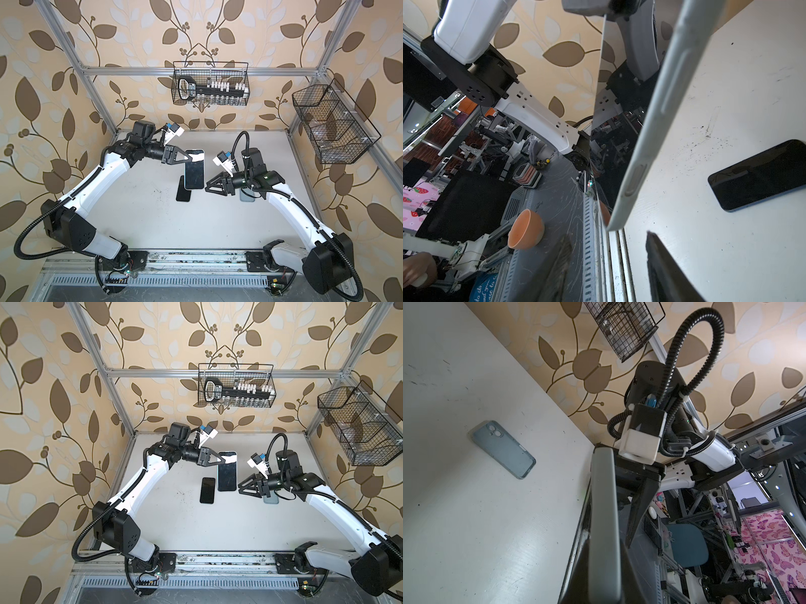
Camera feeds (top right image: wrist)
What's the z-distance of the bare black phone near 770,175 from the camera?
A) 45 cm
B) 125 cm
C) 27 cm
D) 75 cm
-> C) 27 cm
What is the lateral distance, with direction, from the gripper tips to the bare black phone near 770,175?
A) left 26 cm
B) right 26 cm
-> B) right 26 cm
